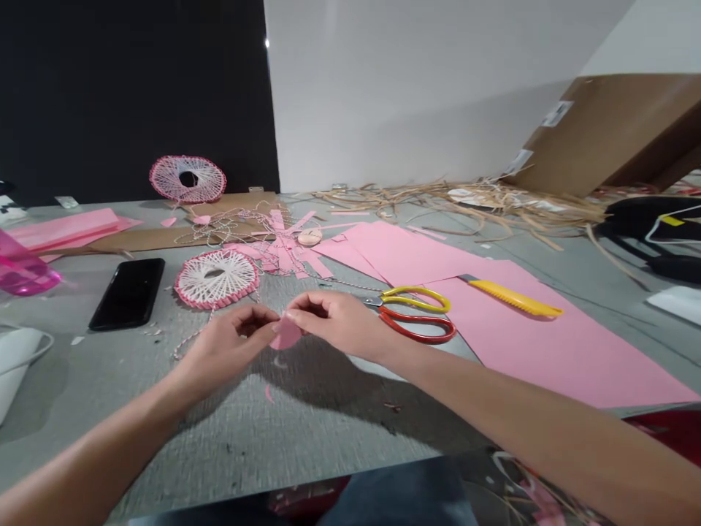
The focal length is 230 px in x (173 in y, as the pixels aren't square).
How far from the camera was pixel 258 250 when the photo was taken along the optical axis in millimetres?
469

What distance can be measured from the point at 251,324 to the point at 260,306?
44mm

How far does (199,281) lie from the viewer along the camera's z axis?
353mm

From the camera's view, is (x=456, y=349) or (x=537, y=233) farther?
(x=537, y=233)

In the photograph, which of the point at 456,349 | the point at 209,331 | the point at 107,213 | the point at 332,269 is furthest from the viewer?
the point at 107,213

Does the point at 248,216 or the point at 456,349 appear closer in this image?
the point at 456,349

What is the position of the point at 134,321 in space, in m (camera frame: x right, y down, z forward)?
(-0.319, 0.116, 0.284)

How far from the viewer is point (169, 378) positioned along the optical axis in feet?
0.560

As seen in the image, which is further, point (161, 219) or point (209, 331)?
point (161, 219)

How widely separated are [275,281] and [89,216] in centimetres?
64.9

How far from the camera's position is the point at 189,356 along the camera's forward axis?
0.184 m

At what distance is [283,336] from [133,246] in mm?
463

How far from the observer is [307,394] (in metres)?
0.258

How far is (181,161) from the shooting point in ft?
1.826

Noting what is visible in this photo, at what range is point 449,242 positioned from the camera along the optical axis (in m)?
0.598

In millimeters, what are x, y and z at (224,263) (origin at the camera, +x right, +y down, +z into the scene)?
(-237, 2, 396)

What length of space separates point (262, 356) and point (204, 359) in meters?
0.116

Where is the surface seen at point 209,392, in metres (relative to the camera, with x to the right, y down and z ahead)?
(-0.120, 0.148, 0.178)

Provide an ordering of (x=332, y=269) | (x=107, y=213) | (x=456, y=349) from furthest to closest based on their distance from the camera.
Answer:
(x=107, y=213) > (x=332, y=269) > (x=456, y=349)

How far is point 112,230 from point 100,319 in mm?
363

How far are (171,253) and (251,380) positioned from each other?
1.261 ft

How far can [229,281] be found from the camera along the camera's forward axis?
1.180 ft

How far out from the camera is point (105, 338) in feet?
0.869
